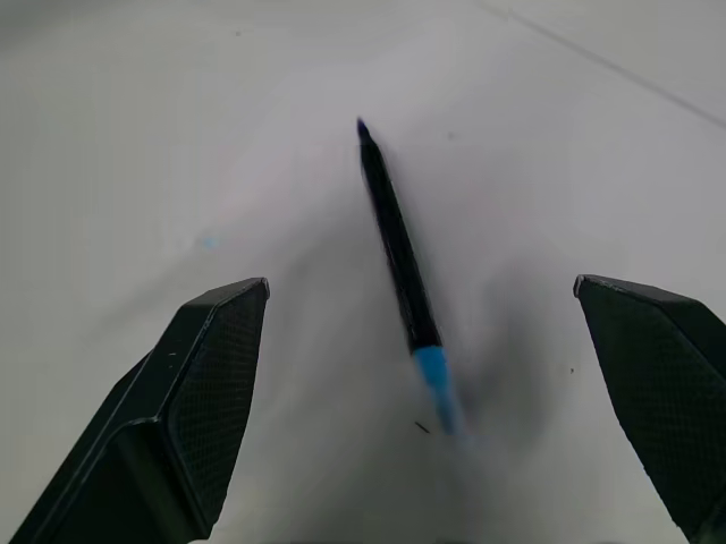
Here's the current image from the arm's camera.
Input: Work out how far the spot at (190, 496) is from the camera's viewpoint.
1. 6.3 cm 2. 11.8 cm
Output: 1.
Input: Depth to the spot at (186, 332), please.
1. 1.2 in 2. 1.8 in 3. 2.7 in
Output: 3.
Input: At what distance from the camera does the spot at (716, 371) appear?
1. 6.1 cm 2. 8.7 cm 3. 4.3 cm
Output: 1.
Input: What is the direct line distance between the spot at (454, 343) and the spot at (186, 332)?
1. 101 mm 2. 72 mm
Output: 1.
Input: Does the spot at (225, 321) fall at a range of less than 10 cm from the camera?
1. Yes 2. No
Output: 1.
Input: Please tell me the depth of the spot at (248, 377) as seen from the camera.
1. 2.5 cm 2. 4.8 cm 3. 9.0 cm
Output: 3.
